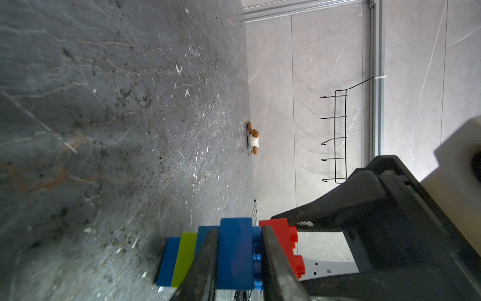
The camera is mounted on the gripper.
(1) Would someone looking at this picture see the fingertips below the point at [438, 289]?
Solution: no
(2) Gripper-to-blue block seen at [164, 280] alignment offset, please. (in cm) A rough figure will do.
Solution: left: 6, then down: 6
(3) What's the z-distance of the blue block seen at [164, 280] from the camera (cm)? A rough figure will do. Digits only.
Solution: 13
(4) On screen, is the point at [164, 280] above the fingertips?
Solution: no
